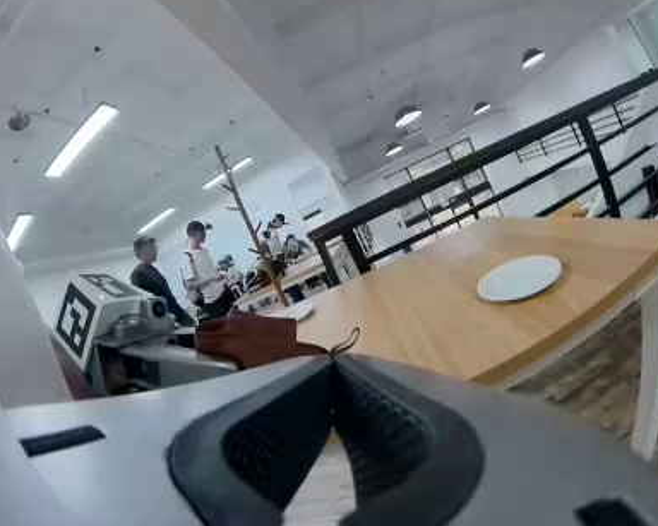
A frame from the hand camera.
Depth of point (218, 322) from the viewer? Its depth is about 8.1 in.
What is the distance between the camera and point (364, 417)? The depth is 3.6 in.
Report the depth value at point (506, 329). Around 12.5 in.
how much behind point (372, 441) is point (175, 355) By about 3.5 in.
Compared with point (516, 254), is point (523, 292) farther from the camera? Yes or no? No.
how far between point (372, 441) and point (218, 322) Around 6.3 in, point to point.
